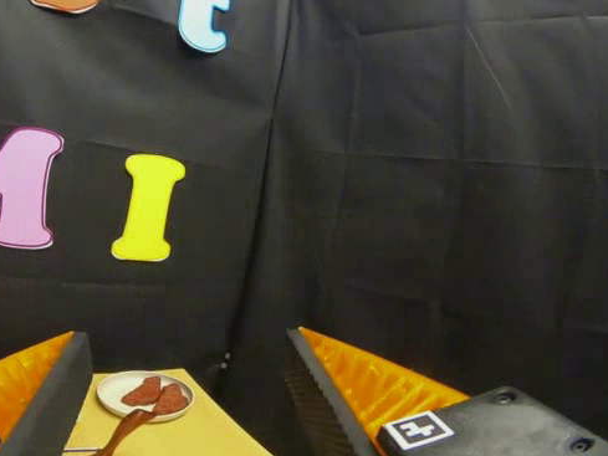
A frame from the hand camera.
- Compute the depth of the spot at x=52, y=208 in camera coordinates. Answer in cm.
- around 75.3 cm
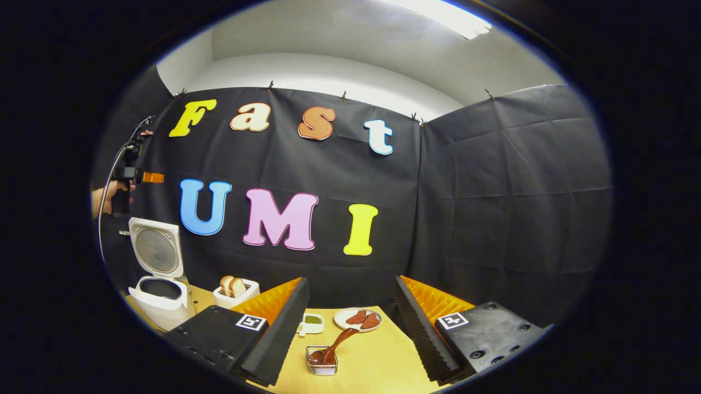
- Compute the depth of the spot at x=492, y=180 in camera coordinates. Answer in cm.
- around 64.8 cm
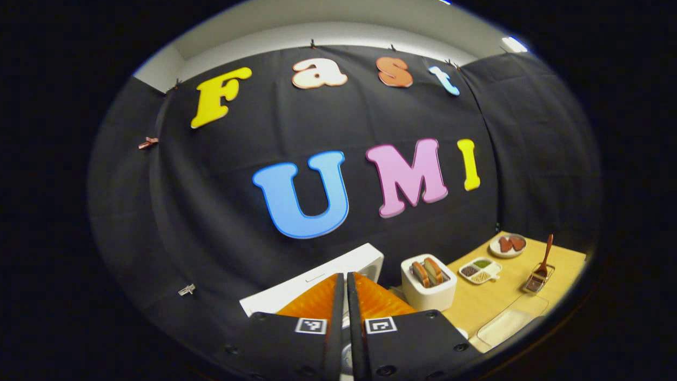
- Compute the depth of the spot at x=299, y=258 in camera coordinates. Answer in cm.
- around 57.1 cm
